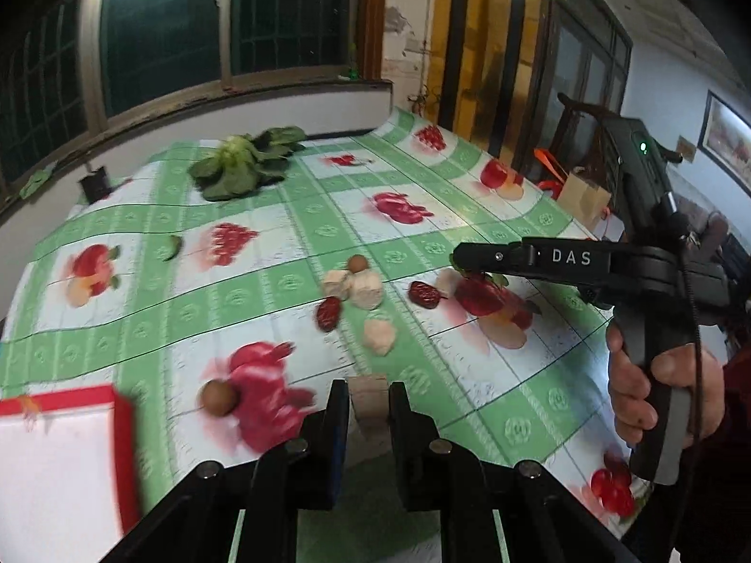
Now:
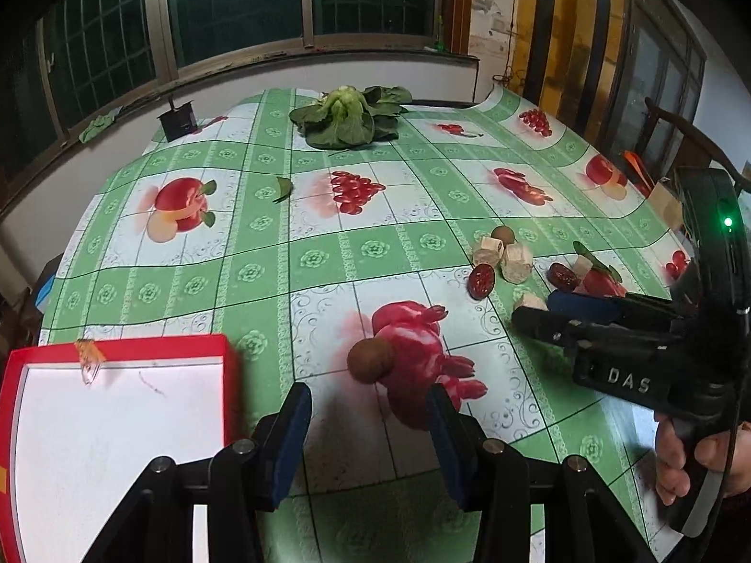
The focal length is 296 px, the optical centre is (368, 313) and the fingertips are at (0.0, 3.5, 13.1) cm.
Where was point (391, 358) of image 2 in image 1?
[235, 395]
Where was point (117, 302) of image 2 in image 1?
[48, 362]
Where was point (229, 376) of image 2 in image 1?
[120, 420]
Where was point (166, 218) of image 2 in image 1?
[81, 284]
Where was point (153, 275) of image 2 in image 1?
[73, 336]
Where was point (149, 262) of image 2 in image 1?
[70, 325]
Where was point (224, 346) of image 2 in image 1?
[113, 396]
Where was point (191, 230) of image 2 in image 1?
[101, 294]
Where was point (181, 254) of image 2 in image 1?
[93, 317]
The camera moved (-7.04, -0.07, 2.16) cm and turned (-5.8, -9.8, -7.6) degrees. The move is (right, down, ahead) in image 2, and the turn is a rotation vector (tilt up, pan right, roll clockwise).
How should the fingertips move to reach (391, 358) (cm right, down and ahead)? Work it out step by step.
Same point in image 1: (235, 395)
Lens distortion: too large to triangulate
Estimated depth ≈ 15.9 cm
Right of the camera = (x − centre x) × depth ÷ focal length = (391 − 368) × 15.9 ÷ 296 = 1.2 cm
Down from the camera = (y − centre y) × depth ÷ focal length = (358 − 313) × 15.9 ÷ 296 = 2.4 cm
Offset = (right, down, depth) − fingertips = (1.2, 2.4, 15.9) − (0.0, 3.5, 13.1) = (1.2, -1.1, 2.8) cm
Would closing now pinch that exact spot? no
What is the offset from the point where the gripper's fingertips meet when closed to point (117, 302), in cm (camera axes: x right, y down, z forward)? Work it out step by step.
Same point in image 1: (48, 362)
Lens distortion: too large to triangulate
Estimated depth ≈ 18.5 cm
Right of the camera ≈ -21.5 cm
Down from the camera ≈ -0.9 cm
Offset = (right, down, depth) − fingertips = (-21.5, -0.9, 18.5) − (0.0, 3.5, 13.1) = (-21.5, -4.4, 5.4) cm
Would closing now pinch that exact spot? no
